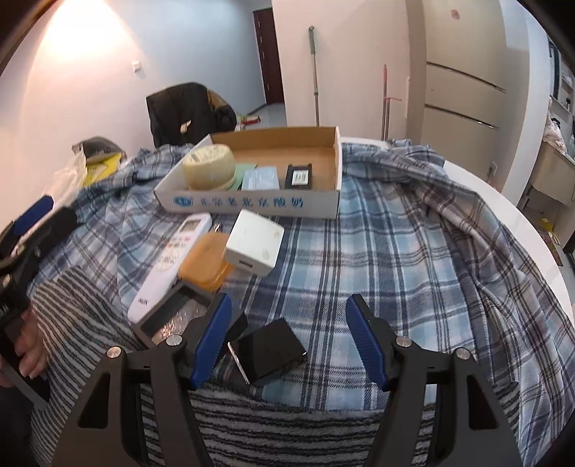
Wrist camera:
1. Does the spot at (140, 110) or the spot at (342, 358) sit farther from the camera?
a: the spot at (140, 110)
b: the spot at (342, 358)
a: the spot at (140, 110)
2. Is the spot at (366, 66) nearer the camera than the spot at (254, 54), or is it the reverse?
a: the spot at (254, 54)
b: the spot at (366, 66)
b: the spot at (366, 66)
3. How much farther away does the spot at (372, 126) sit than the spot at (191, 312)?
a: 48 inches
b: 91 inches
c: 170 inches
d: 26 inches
a: 48 inches
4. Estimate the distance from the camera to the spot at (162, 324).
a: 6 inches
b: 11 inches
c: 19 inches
a: 6 inches
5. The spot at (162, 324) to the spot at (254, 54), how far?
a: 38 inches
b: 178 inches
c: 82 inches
b: 178 inches
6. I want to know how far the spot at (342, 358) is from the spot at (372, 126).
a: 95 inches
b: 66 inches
b: 66 inches
